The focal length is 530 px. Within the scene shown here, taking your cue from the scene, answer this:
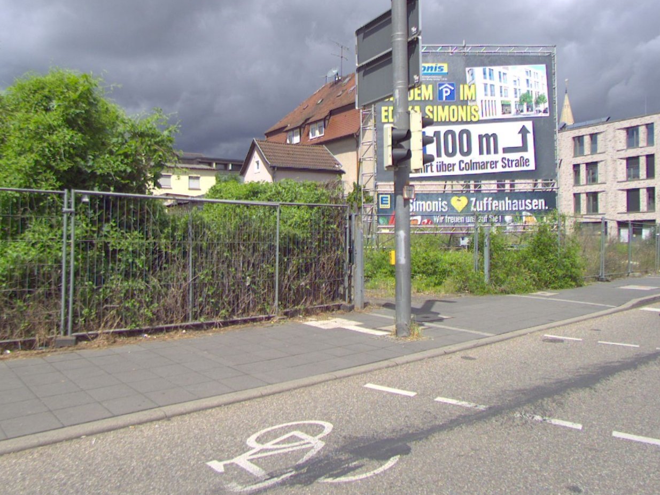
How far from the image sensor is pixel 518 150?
1811 cm

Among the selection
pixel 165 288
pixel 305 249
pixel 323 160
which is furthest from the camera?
pixel 323 160

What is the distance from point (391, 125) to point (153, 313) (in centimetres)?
425

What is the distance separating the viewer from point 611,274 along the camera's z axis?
1856 cm

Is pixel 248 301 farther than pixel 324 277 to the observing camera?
No

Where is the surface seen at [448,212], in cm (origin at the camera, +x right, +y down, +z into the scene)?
(379, -110, 1785)

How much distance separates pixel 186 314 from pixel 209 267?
77cm

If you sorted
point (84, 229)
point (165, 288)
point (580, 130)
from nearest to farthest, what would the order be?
point (84, 229) < point (165, 288) < point (580, 130)

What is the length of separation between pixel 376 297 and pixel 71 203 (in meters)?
7.17

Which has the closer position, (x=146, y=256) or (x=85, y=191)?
(x=85, y=191)

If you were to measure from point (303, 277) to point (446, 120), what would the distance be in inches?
398

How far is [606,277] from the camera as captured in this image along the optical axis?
58.8 ft

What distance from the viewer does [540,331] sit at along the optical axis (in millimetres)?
8714

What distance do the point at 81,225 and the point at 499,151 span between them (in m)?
14.4

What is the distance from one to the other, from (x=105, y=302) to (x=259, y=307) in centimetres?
251

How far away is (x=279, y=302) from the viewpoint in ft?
29.7

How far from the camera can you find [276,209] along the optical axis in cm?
1008

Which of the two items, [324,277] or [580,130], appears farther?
[580,130]

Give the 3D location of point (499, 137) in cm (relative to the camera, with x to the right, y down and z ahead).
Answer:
(545, -347, 1797)

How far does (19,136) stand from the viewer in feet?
22.4

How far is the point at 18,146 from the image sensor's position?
7.20 m

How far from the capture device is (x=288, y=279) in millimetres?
9240

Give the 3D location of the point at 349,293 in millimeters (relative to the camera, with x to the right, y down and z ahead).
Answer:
(354, 867, 10500)
